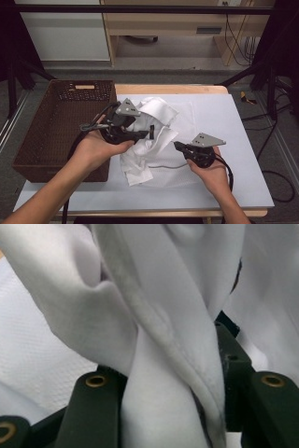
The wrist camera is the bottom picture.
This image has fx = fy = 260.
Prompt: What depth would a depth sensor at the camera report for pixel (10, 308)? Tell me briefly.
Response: 37 centimetres from the camera.

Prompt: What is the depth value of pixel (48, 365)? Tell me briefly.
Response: Maybe 33 centimetres.

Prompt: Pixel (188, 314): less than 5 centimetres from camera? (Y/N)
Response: N

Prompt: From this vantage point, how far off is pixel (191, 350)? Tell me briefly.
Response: About 7 centimetres from the camera.

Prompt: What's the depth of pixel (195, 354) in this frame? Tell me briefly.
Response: I'd estimate 7 centimetres.

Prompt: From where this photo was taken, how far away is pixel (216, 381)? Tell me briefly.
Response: Close to 8 centimetres.

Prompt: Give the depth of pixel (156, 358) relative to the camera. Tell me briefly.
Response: Its depth is about 7 centimetres.

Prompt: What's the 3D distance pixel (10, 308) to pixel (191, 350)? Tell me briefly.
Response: ~37 centimetres

